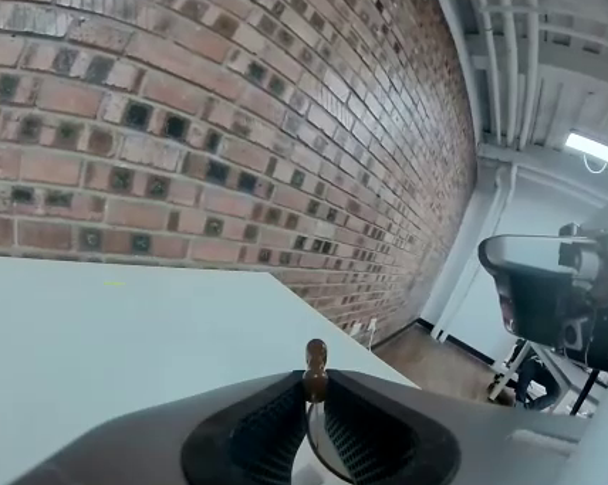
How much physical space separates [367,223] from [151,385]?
909mm

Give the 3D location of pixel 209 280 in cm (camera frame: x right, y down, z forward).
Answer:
(-21.6, 8.2, 46.1)

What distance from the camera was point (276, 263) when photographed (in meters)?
0.656

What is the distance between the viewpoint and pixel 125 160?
32.4 centimetres

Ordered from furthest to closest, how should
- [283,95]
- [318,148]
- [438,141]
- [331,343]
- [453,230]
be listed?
[453,230]
[438,141]
[318,148]
[283,95]
[331,343]

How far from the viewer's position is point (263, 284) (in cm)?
54.9

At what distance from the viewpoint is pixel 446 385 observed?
158.6 centimetres

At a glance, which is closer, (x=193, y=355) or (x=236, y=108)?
(x=193, y=355)

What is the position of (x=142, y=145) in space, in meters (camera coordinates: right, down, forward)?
(-0.296, -0.188, 0.336)

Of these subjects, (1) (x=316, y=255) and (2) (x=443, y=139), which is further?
(2) (x=443, y=139)

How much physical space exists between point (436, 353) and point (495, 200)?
216.4cm

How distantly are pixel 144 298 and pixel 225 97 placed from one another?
42.3cm

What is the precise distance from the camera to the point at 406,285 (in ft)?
5.714

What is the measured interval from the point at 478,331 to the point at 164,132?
3661mm

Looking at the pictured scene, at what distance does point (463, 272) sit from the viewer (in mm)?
2442

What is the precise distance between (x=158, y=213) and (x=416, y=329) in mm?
3223

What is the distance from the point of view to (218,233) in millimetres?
500

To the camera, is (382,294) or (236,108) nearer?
(236,108)

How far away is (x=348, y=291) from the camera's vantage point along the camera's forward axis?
1037 millimetres

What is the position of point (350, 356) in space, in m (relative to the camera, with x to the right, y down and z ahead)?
(0.089, 0.220, 0.369)

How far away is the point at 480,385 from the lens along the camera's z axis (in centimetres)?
171.8

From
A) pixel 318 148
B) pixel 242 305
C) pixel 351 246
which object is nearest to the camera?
pixel 242 305

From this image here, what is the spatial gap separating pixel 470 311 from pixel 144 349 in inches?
136.33
